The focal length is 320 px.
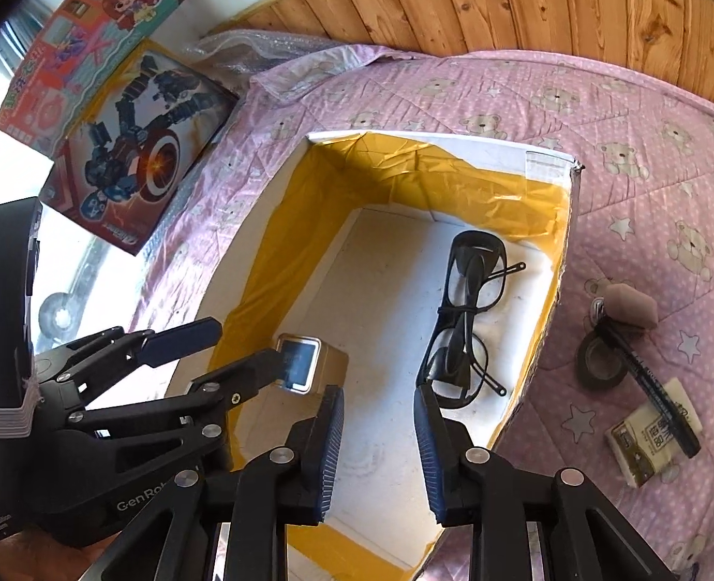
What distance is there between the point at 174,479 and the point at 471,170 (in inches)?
9.49

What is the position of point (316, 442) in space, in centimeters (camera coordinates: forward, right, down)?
(8.2, -1.2, 4.3)

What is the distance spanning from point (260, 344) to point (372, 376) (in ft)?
0.37

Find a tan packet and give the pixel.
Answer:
(643,448)

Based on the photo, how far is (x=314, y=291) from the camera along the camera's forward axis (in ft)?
1.10

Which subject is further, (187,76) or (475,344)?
(187,76)

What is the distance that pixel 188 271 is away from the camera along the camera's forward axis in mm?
484

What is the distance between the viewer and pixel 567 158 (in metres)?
0.15

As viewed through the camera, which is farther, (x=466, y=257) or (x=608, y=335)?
(x=466, y=257)

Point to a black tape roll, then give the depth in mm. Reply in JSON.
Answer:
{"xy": [603, 359], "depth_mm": 188}

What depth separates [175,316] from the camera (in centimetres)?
45.6

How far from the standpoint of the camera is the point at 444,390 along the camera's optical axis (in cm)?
22.7

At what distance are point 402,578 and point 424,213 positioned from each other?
325 millimetres

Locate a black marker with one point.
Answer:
[648, 383]

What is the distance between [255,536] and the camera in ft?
0.16

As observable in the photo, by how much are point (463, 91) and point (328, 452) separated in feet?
1.56

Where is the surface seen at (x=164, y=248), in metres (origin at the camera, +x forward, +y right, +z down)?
(0.529, -0.369, -0.085)

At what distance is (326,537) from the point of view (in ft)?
0.63

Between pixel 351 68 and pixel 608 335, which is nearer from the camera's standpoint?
pixel 608 335

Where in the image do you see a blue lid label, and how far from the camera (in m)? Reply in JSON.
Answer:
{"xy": [309, 364], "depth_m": 0.249}

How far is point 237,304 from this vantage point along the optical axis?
0.870ft
